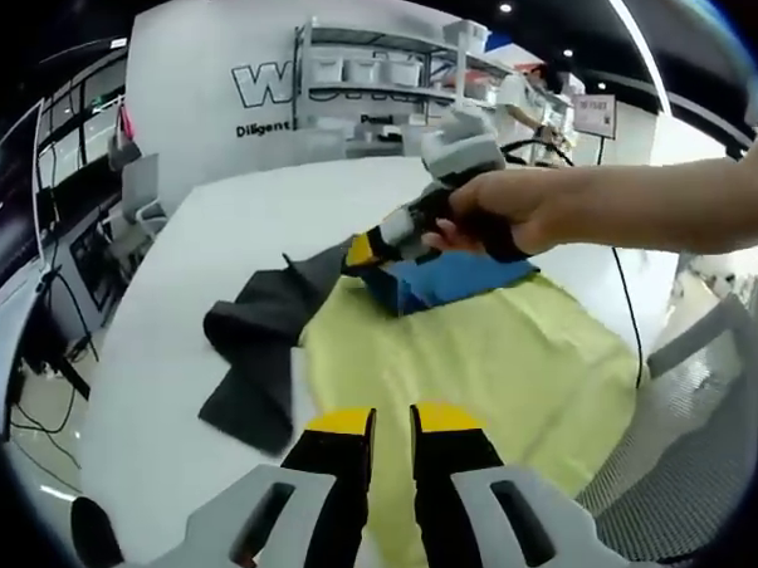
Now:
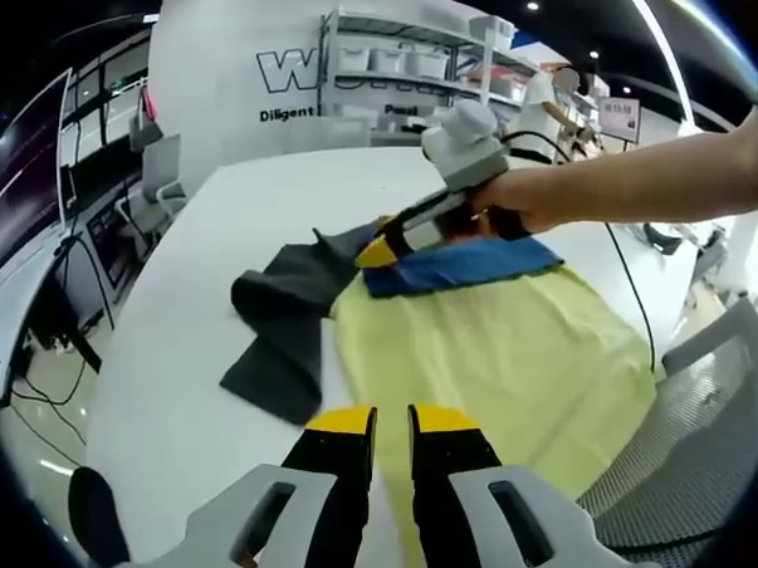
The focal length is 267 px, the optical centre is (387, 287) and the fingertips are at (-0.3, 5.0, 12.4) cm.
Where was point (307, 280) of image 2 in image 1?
[277, 308]
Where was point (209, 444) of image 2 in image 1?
[192, 473]
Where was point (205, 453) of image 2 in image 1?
[189, 481]
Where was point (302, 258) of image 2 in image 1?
[272, 284]
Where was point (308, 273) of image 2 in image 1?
[278, 300]
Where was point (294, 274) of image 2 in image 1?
[265, 302]
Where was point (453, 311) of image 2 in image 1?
[423, 330]
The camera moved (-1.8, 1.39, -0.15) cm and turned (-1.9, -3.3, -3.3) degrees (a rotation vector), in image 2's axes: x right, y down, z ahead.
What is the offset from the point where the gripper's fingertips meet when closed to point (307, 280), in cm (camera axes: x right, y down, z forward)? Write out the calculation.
In image 1: (277, 308)
Lens distortion: too large to triangulate
Depth ~ 27.5 cm
Right of the camera ~ -8.5 cm
Down from the camera ~ -0.7 cm
Offset = (right, down, depth) - fingertips = (-8.5, -0.7, 27.5) - (-0.3, 5.0, 12.4) = (-8.2, -5.7, 15.1) cm
Between the fingers? no
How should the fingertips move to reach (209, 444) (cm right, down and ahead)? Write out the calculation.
In image 1: (192, 473)
Lens distortion: too large to triangulate
Depth ~ 13.9 cm
Right of the camera ~ -13.2 cm
Down from the camera ~ 11.6 cm
Offset = (right, down, depth) - fingertips = (-13.2, 11.6, 13.9) - (-0.3, 5.0, 12.4) = (-12.9, 6.6, 1.5) cm
Between the fingers? no
